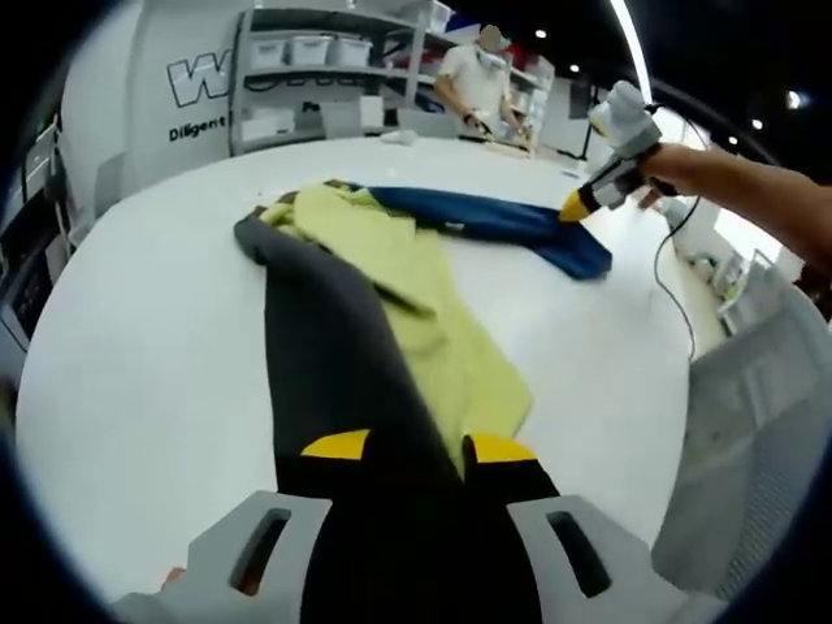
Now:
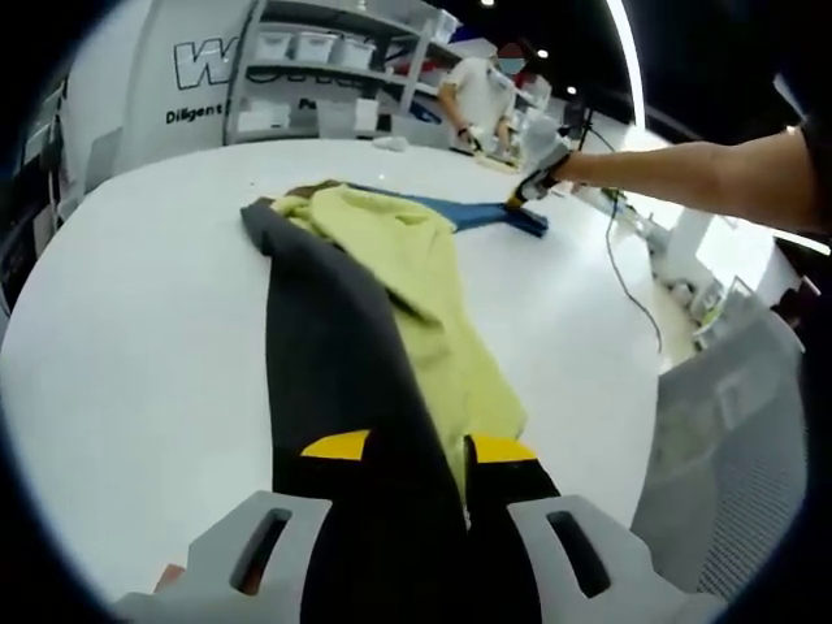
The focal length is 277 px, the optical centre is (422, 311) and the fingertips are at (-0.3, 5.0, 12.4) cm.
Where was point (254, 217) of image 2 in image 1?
[244, 229]
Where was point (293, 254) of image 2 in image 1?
[280, 261]
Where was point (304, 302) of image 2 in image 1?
[297, 306]
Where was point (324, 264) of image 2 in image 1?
[310, 267]
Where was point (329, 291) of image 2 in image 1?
[318, 294]
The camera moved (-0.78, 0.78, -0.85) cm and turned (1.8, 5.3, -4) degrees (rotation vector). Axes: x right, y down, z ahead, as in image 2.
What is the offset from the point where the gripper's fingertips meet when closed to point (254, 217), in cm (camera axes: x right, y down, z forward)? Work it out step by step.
Same point in image 1: (244, 229)
Lens distortion: too large to triangulate
Depth by eye ≈ 23.7 cm
Right of the camera ≈ -17.4 cm
Down from the camera ≈ -9.7 cm
Offset = (right, down, depth) - fingertips = (-17.4, -9.7, 23.7) - (-0.3, 5.0, 12.4) = (-17.1, -14.7, 11.3) cm
Between the fingers? no
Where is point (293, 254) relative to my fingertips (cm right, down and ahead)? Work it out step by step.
Same point in image 1: (280, 261)
Lens distortion: too large to triangulate
Depth by eye ≈ 18.4 cm
Right of the camera ≈ -9.4 cm
Down from the camera ≈ -4.2 cm
Offset = (right, down, depth) - fingertips = (-9.4, -4.2, 18.4) - (-0.3, 5.0, 12.4) = (-9.1, -9.2, 6.0) cm
Between the fingers? no
